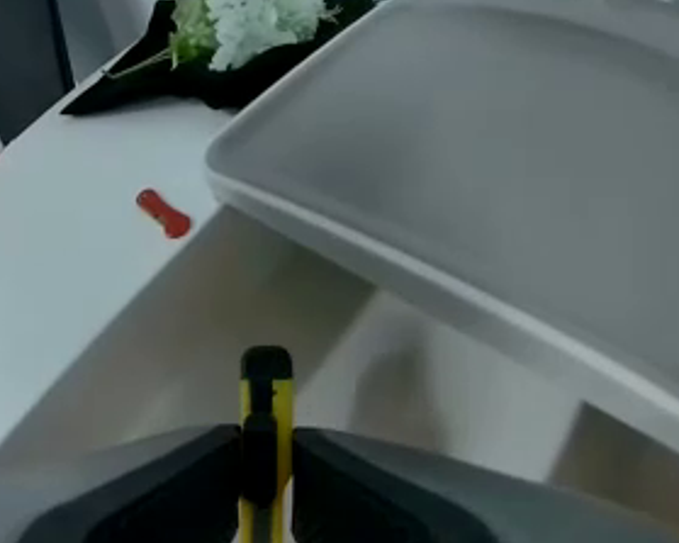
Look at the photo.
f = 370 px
camera to the spot at pixel <132, 30> longer than camera to the yellow knife? Reply YES or NO. Answer: YES
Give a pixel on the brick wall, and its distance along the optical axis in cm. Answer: No brick wall in this image
